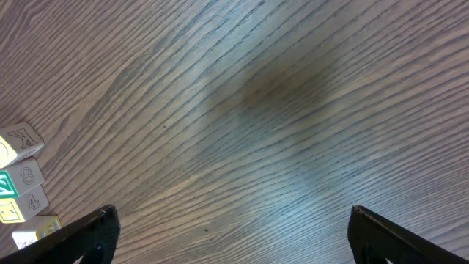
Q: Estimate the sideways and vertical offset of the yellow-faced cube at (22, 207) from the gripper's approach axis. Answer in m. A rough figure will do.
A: The gripper should go 0.22 metres to the left and 0.11 metres down.
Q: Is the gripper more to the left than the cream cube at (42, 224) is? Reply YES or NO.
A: NO
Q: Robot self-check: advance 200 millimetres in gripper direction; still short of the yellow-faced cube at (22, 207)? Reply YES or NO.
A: NO
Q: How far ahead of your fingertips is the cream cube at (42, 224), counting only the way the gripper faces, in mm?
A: Close to 125 millimetres.
